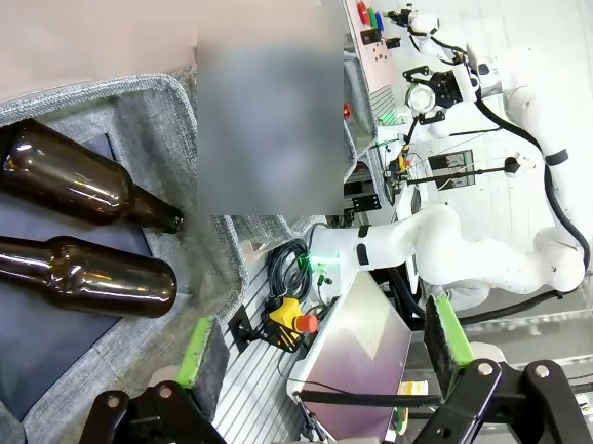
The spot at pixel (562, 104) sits 256.4 centimeters from the camera.
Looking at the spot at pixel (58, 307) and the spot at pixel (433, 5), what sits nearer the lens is the spot at pixel (58, 307).
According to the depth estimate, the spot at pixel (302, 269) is 90.9 centimeters from the camera.
